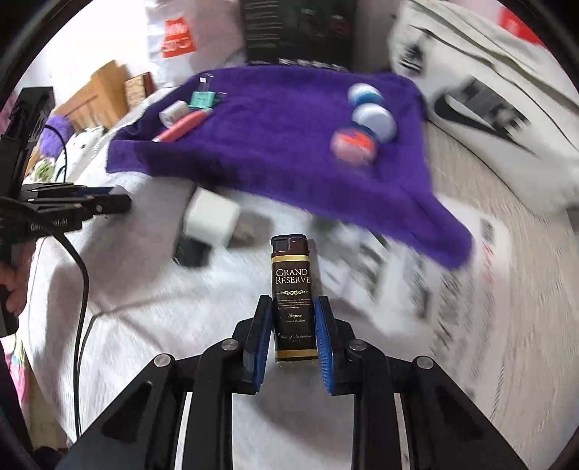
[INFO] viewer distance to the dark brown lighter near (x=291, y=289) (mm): 119
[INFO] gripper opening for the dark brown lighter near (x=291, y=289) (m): 0.02
